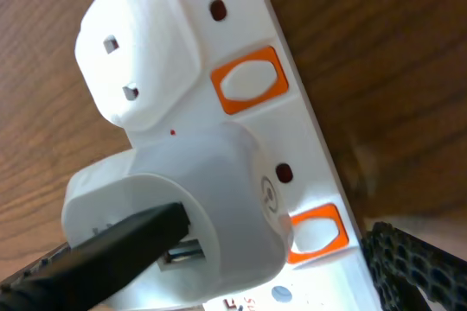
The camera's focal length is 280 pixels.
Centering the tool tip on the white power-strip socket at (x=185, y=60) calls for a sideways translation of 0.010 meters left.
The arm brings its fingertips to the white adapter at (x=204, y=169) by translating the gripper 0.002 meters left, 0.040 meters up and 0.013 meters back.
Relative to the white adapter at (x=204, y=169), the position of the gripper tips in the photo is lower.
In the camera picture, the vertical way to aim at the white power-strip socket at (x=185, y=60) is up.
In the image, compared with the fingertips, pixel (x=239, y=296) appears lower.
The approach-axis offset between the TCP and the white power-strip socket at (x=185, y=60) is 0.022 meters.
